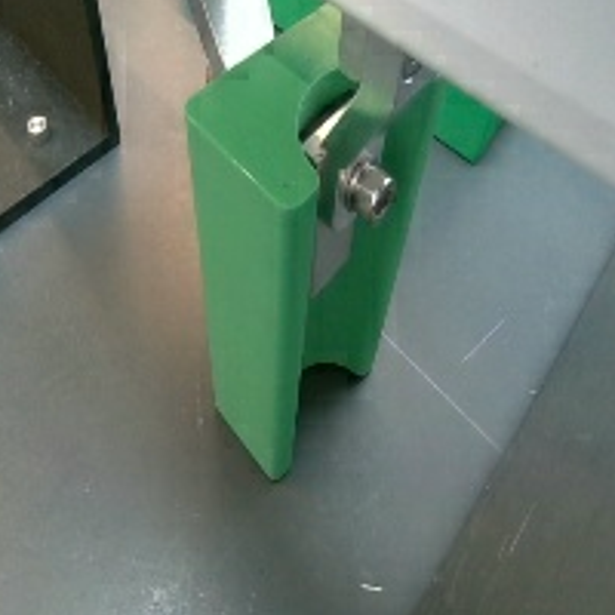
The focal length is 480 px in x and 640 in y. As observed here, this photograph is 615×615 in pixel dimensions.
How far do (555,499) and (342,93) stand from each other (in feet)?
0.38

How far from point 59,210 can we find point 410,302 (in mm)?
166

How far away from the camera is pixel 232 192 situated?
11.4 centimetres

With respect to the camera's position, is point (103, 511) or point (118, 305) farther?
point (118, 305)

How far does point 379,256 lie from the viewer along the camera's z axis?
170 millimetres

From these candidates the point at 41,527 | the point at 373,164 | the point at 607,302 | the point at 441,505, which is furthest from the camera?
the point at 607,302

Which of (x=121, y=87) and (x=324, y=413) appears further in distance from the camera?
(x=121, y=87)

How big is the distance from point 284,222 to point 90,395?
0.11 meters

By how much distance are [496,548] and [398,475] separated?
3.9cm

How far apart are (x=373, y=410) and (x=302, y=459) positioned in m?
0.03

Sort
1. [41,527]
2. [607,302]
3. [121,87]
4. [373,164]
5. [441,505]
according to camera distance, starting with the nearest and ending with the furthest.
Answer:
[373,164]
[41,527]
[441,505]
[607,302]
[121,87]

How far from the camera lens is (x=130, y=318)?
0.20 meters

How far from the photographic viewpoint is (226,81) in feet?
0.39

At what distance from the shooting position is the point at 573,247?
0.818 feet

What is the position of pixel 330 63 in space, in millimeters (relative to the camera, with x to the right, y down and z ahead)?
(6, -46, 123)

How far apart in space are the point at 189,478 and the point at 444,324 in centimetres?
12.0

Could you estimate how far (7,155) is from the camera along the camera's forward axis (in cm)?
21.9

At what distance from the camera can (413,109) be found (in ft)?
0.44

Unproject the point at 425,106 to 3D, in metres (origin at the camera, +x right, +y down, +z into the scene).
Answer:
(0.032, -0.041, 0.134)

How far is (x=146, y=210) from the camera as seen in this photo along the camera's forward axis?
223 millimetres

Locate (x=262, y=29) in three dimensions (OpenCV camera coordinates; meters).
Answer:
(-0.012, -0.057, 0.132)

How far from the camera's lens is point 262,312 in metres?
0.13

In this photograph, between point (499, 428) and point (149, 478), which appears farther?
point (499, 428)
